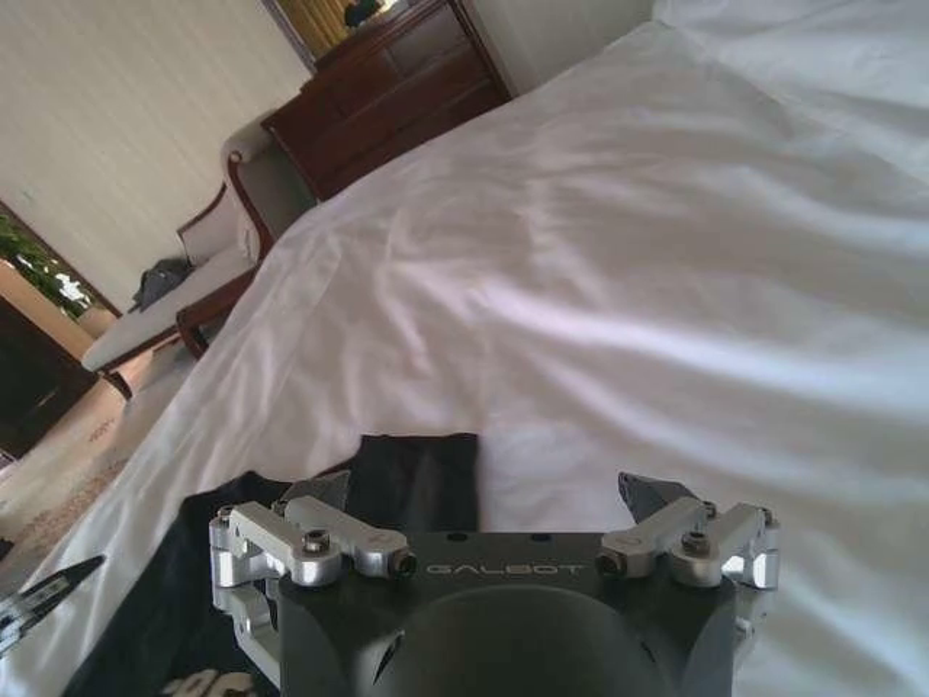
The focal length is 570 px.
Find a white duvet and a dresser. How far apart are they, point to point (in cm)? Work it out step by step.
White duvet: at (653, 272), depth ≈ 48.3 cm
Dresser: at (414, 73), depth ≈ 269.2 cm
Offset across the image ≈ 132.2 cm
Depth offset = 269.2 - 48.3 = 220.9 cm
Straight-line distance = √(offset across the image² + depth offset²) = √(132.2² + 220.9²) = 257.4 cm
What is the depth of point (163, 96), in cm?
329.4
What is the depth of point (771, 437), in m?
0.334
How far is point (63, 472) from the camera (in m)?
3.311
